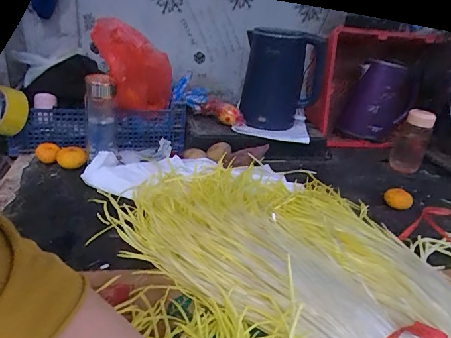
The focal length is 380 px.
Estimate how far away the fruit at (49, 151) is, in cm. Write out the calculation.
Edge pixels: (35, 150), (59, 150)
Physical span ≈ 5.3 cm
Span in the image = 59 - 35 = 24 px
Distance = focal length × physical span / span in the image = 380 × 5.3 / 24 = 83.9 cm
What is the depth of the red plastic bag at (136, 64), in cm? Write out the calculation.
Edge pixels: (115, 17), (150, 111)
Physical span ≈ 21.9 cm
Span in the image = √((150 - 115)² + (111 - 17)²) = 100 px
Distance = focal length × physical span / span in the image = 380 × 21.9 / 100 = 83.2 cm
